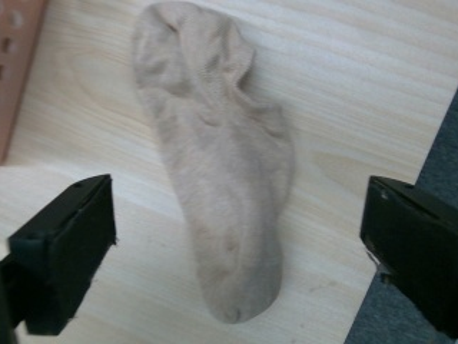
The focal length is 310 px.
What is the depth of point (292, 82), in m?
0.177
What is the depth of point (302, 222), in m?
0.182
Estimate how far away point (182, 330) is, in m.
0.197
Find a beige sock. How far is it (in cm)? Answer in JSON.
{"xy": [226, 146], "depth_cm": 18.2}
